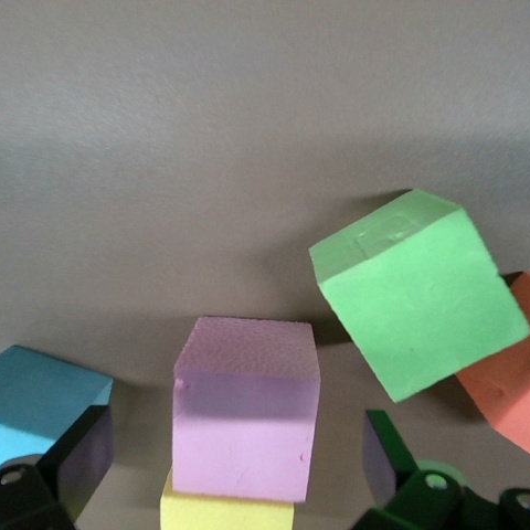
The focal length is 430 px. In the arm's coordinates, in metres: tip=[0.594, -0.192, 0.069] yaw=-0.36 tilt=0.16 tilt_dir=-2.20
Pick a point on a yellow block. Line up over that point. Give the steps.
Yellow block: pixel (184, 512)
Where the gripper would land: (241, 414)
Gap right in the picture ≈ -0.027 m
Gap up in the picture ≈ -0.051 m
Picture right, in the arm's axes = (cos(yaw), sin(yaw)) = (cos(-0.36), sin(-0.36)) = (0.936, -0.352)
Picture up, in the arm's axes = (-sin(yaw), cos(yaw)) = (0.352, 0.936)
Move = gap right × picture right + gap up × picture up = -0.027 × (0.936, -0.352) + (-0.051) × (0.352, 0.936) = (-0.043, -0.038) m
New position = tip + move = (0.594, -0.192) + (-0.043, -0.038) = (0.551, -0.230) m
Distance to move = √((-0.043)² + (-0.038)²) = 0.057 m
Already lined up (within 0.02 m)? 0.057 ≥ 0.02, so no
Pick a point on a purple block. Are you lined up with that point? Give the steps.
Purple block: pixel (247, 374)
Where the gripper would land: (241, 414)
Gap right in the picture ≈ 0.003 m
Gap up in the picture ≈ 0.017 m
Picture right, in the arm's axes = (cos(yaw), sin(yaw)) = (cos(-0.36), sin(-0.36)) = (0.936, -0.352)
Picture up, in the arm's axes = (-sin(yaw), cos(yaw)) = (0.352, 0.936)
Move = gap right × picture right + gap up × picture up = 0.003 × (0.936, -0.352) + 0.017 × (0.352, 0.936) = (0.009, 0.015) m
New position = tip + move = (0.594, -0.192) + (0.009, 0.015) = (0.603, -0.177) m
Distance to move = √(0.009² + 0.015²) = 0.017 m
Lined up (within 0.02 m)? 0.017 < 0.02, so yes
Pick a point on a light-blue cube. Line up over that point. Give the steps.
Light-blue cube: pixel (4, 413)
Where the gripper would land: (241, 414)
Gap right in the picture ≈ -0.110 m
Gap up in the picture ≈ -0.008 m
Picture right, in the arm's axes = (cos(yaw), sin(yaw)) = (cos(-0.36), sin(-0.36)) = (0.936, -0.352)
Picture up, in the arm's axes = (-sin(yaw), cos(yaw)) = (0.352, 0.936)
Move = gap right × picture right + gap up × picture up = -0.110 × (0.936, -0.352) + (-0.008) × (0.352, 0.936) = (-0.106, 0.031) m
New position = tip + move = (0.594, -0.192) + (-0.106, 0.031) = (0.488, -0.161) m
Distance to move = √((-0.106)² + 0.031²) = 0.110 m
Already lined up (within 0.02 m)? 0.110 ≥ 0.02, so no
